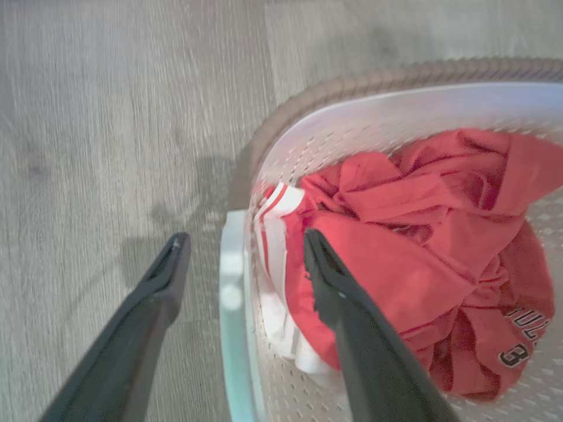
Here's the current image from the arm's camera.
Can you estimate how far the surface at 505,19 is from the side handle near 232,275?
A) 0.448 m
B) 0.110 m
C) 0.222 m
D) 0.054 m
A)
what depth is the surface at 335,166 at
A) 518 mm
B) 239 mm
B)
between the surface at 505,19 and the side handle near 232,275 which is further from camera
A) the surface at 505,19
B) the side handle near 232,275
A)
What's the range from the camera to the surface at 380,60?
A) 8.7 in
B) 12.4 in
B)
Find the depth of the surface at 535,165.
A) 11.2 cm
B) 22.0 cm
B)
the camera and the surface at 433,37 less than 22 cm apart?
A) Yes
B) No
B)
